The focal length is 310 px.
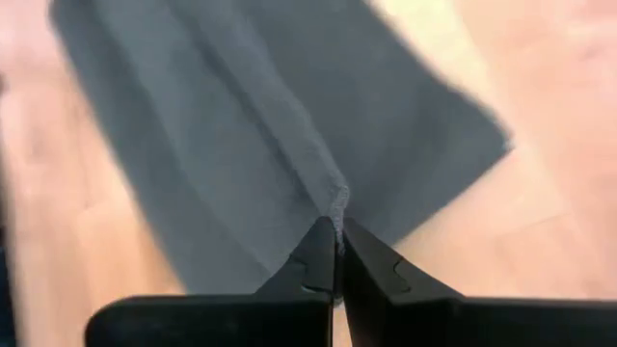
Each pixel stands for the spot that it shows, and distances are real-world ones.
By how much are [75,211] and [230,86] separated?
0.656 feet

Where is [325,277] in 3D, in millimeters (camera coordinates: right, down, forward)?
(3, 21, 64)

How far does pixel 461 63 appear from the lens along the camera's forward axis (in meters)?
0.215

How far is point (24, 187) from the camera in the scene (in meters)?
0.325

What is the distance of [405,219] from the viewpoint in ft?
0.691

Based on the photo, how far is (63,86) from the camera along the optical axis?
32.8cm

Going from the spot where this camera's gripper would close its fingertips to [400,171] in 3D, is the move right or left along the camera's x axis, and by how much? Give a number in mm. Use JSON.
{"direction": "right", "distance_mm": 51}

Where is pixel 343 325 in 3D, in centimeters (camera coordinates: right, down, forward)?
(2.3, 10.5, 21.8)

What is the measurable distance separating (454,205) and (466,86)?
82mm

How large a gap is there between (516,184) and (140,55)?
325mm

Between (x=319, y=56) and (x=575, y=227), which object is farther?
(x=319, y=56)

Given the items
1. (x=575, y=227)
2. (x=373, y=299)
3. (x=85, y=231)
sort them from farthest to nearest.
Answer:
(x=85, y=231) → (x=575, y=227) → (x=373, y=299)

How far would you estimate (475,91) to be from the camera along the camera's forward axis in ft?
0.688

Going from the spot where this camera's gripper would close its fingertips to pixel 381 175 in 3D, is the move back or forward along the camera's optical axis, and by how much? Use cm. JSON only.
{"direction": "forward", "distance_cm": 10.8}

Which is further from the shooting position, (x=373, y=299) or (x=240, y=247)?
(x=240, y=247)

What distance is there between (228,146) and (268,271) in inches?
3.98

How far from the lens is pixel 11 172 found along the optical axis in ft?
1.096

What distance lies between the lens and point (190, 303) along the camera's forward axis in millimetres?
35

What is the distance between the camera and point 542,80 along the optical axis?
0.199 metres

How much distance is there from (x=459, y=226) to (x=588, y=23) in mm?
151

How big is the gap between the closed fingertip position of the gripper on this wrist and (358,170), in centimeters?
11.6

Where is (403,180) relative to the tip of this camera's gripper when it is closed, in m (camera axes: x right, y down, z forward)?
(0.053, -0.015, 0.105)

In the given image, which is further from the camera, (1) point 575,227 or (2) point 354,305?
(1) point 575,227

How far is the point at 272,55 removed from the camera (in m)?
0.254

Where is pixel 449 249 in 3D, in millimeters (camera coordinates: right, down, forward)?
(91, 48, 203)

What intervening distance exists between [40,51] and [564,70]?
49.2 centimetres

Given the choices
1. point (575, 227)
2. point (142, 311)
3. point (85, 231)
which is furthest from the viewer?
point (85, 231)
